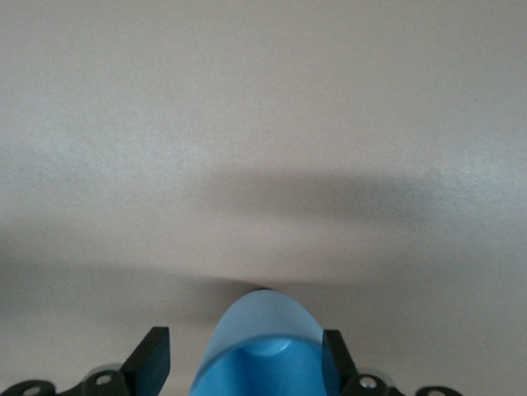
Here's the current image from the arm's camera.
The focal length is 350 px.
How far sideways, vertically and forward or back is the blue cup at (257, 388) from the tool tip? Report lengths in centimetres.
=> 0.4 cm to the right; 4.5 cm down; 5.1 cm forward
